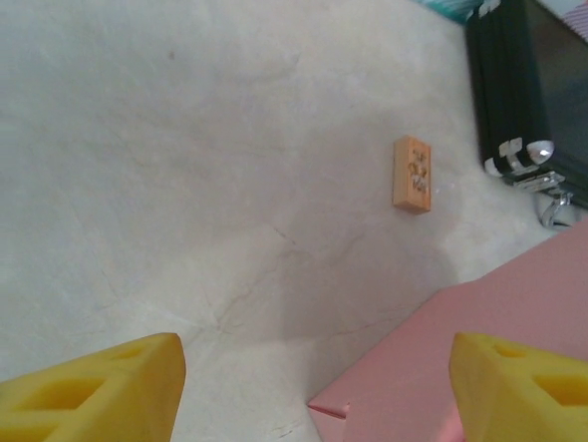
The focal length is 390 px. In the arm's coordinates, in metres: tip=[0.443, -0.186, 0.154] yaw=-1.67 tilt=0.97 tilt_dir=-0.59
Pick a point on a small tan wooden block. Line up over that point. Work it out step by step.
Small tan wooden block: at (411, 173)
Spot straight below the gripper: (165, 355)
Gap right in the picture ≈ 0.167 m
Gap up in the picture ≈ 0.135 m
Picture right, in the arm's axes = (cos(yaw), sin(yaw)) = (cos(-1.67), sin(-1.67)) = (-0.099, -0.995)
Picture up, in the arm's axes = (-sin(yaw), cos(yaw)) = (0.995, -0.099)
Move = gap right × picture right + gap up × picture up = 0.167 × (-0.099, -0.995) + 0.135 × (0.995, -0.099) = (0.118, -0.180) m
Goal = tip + move = (0.443, -0.186) + (0.118, -0.180) = (0.561, -0.366) m
Distance to move = √(0.118² + (-0.180)²) = 0.215 m
Lined up before moving (within 0.02 m)? 0.215 ≥ 0.02, so no
